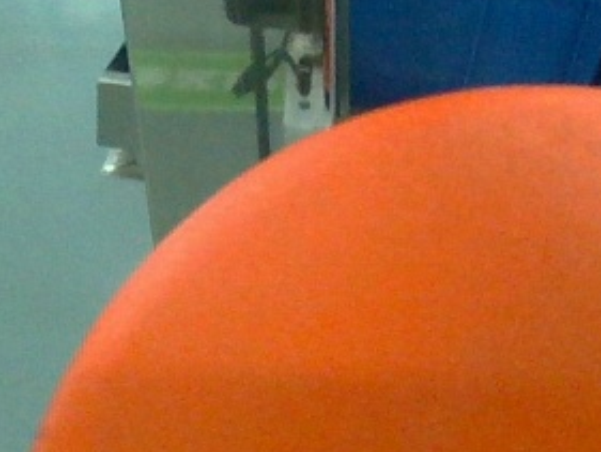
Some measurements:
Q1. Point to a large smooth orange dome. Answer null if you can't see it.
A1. <531, 403>

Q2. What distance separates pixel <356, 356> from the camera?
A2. About 0.066 m.

